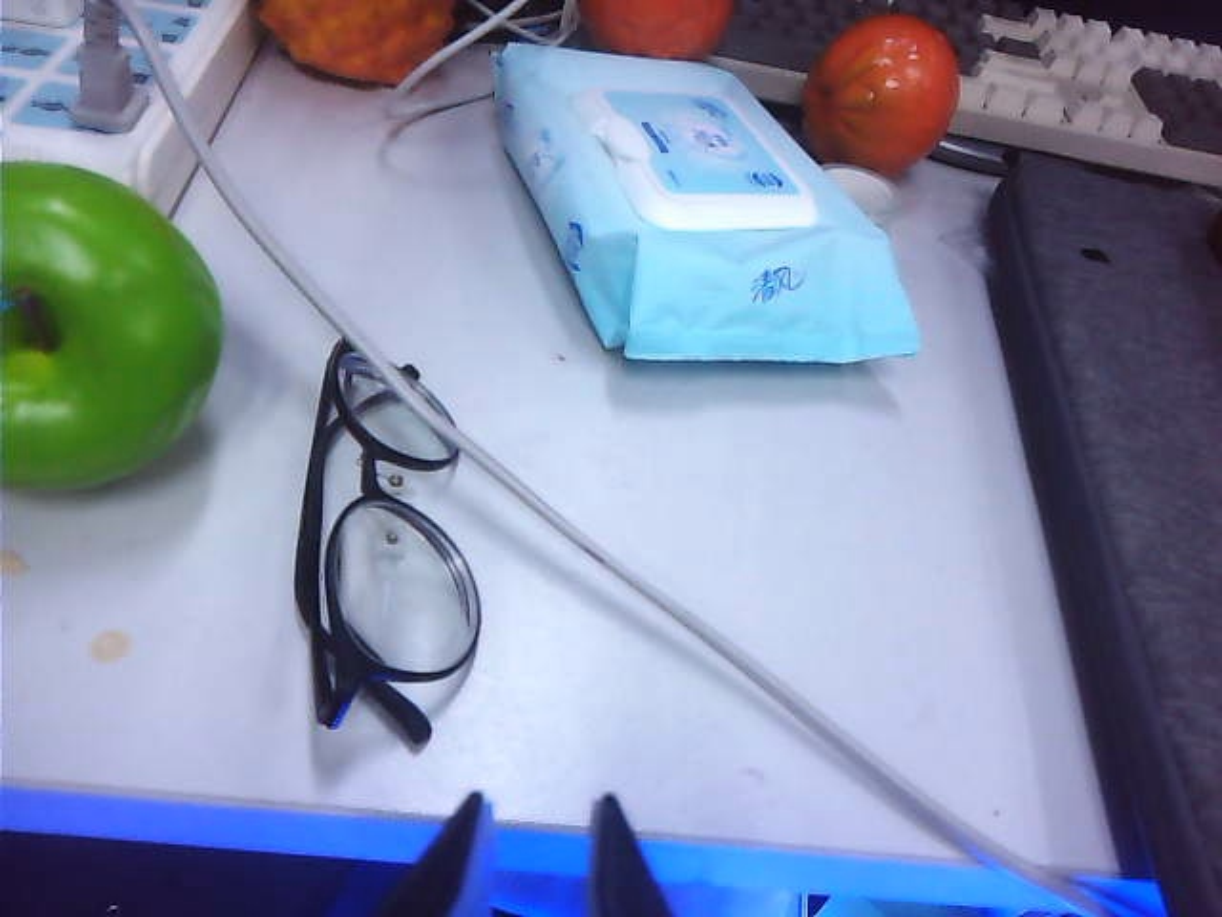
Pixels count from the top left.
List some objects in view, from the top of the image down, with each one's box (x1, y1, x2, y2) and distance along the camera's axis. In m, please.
- white power strip: [0, 0, 260, 214]; 0.379 m
- computer keyboard: [712, 0, 1222, 185]; 0.515 m
- white cable: [111, 0, 1107, 917]; 0.223 m
- gray plug: [69, 0, 149, 134]; 0.307 m
- orange bumpy fruit: [802, 13, 959, 176]; 0.416 m
- blue wet wipes pack: [495, 44, 918, 363]; 0.321 m
- dark gray fabric case: [989, 155, 1222, 917]; 0.371 m
- green apple: [0, 162, 223, 487]; 0.208 m
- black eyeglasses: [294, 342, 481, 745]; 0.235 m

